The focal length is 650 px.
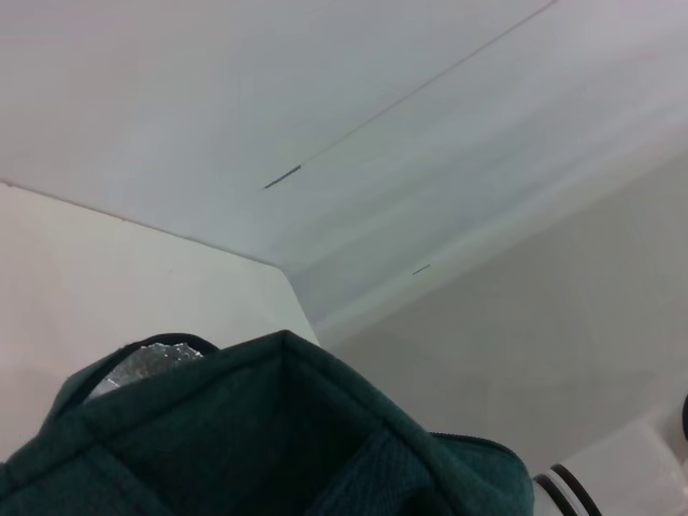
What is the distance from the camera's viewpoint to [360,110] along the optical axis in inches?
23.11

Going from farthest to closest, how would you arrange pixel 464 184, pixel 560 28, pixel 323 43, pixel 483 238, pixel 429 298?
pixel 429 298 > pixel 483 238 > pixel 464 184 > pixel 560 28 > pixel 323 43

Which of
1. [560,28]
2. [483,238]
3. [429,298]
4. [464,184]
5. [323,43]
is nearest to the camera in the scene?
[323,43]

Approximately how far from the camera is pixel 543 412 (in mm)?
1422

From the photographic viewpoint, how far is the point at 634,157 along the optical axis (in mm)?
1197

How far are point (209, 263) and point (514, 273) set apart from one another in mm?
908

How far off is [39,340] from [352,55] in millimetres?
299

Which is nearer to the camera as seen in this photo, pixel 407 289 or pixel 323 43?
pixel 323 43

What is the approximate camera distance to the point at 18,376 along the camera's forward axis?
38.8 cm

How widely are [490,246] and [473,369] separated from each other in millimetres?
287

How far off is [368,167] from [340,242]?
223 millimetres

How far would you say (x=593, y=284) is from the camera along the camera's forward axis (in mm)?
1408

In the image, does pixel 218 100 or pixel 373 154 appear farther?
pixel 373 154

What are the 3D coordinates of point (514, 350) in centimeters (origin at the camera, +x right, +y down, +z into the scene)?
(38.8, 19.7, 144.1)

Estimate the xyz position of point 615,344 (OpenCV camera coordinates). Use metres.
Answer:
(0.587, 0.176, 1.395)

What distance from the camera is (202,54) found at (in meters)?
0.428

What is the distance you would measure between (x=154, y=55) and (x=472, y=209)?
715 millimetres

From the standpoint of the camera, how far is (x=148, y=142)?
494 millimetres

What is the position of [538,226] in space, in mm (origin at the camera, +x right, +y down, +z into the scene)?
(421, -73, 1382)

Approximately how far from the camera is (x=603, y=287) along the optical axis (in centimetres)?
140.3

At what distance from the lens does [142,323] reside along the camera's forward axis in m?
0.537

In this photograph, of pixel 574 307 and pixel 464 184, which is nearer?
pixel 464 184

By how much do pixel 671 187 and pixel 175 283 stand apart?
1147mm
